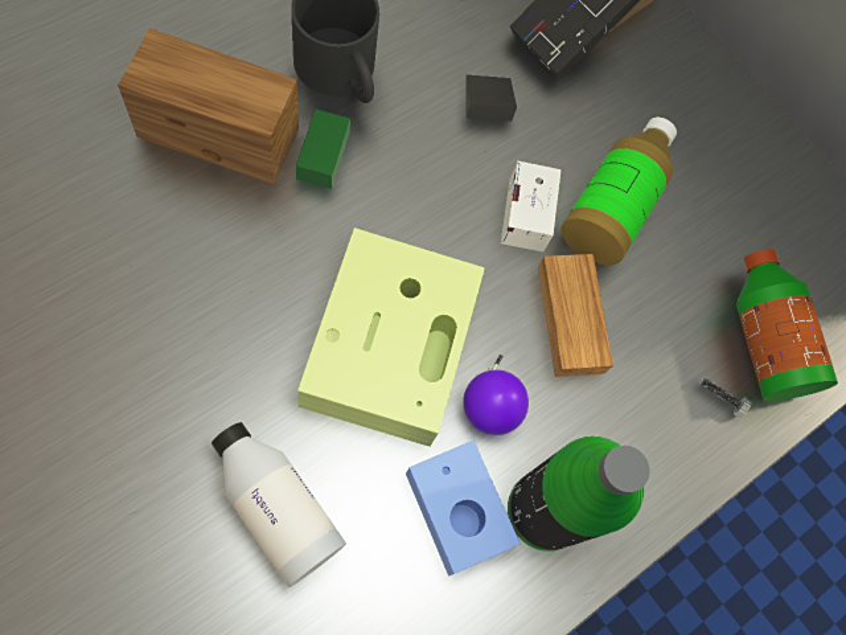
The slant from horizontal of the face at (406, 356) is 0°.
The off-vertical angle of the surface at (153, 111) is 0°.
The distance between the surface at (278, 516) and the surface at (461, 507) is 162mm.
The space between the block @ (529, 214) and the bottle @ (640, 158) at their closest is 8mm.
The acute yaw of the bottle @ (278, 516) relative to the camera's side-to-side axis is 53°.
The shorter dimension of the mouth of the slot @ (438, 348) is 22mm.
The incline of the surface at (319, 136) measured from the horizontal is 0°.
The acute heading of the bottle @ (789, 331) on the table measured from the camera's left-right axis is 81°.
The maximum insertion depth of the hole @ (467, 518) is 31mm.
